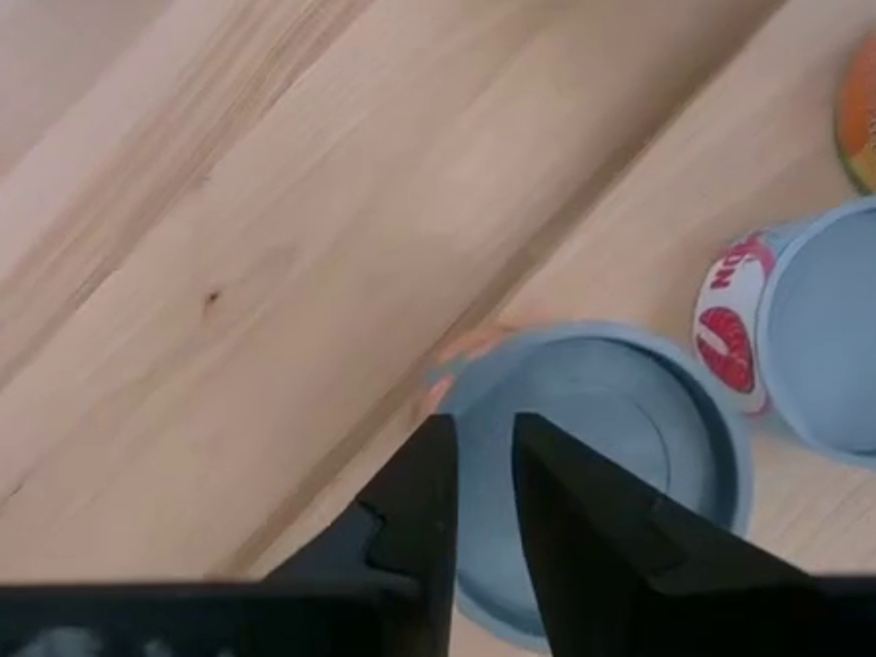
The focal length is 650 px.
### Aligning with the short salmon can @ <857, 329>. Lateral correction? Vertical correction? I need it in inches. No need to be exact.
Right: 4 inches, up: 0 inches

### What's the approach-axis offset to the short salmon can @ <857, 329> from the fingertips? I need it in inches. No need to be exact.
2 inches

